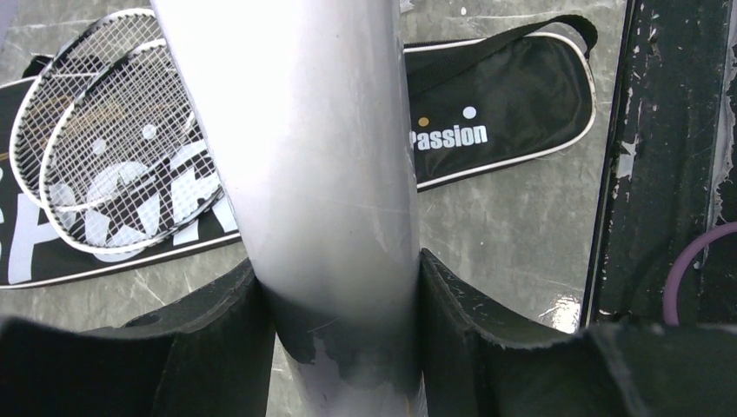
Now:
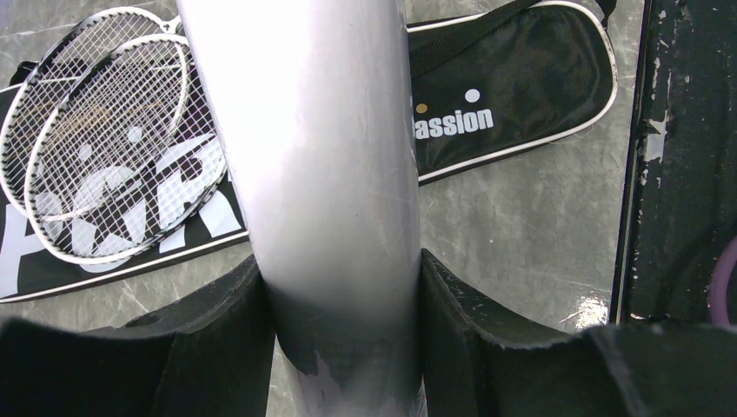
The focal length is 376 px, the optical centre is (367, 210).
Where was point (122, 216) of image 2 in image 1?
[137, 210]
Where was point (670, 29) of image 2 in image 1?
[642, 62]
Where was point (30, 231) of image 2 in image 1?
[44, 220]
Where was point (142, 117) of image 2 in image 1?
[158, 116]
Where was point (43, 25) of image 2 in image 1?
[54, 19]
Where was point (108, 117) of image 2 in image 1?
[123, 114]
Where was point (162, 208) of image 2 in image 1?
[177, 203]
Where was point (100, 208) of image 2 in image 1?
[115, 200]
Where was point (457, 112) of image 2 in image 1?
[455, 127]
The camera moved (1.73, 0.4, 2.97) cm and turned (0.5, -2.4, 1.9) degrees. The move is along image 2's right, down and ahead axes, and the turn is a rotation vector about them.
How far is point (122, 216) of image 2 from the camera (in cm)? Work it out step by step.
Match in image 1: (137, 210)
Lens distortion: small
With the camera's turn undone = (137, 210) rotated by (-0.5, 2.4, -1.9) degrees = (158, 220)
Shift in x = 158 - 122 = 36 px
Pixels from centre = 158 - 367 = -209 px
Depth = (focal length * move right - pixels from centre * move ahead) / shift = (376 * 1.73 - (-209) * 2.97) / 36 = (650.48 - (-620.73)) / 36 = 1271.21 / 36 = 35.3 cm
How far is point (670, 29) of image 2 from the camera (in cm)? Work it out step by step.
Match in image 1: (642, 62)
Lens distortion: small
With the camera's turn undone = (642, 62) rotated by (-0.5, 2.4, -1.9) degrees = (661, 52)
Shift in y = 52 - 29 = 23 px
Pixels from centre = 52 - 210 = -158 px
Depth = (focal length * move down - pixels from centre * move ahead) / shift = (376 * 0.4 - (-158) * 2.97) / 23 = (150.4 - (-469.26)) / 23 = 619.66 / 23 = 26.9 cm
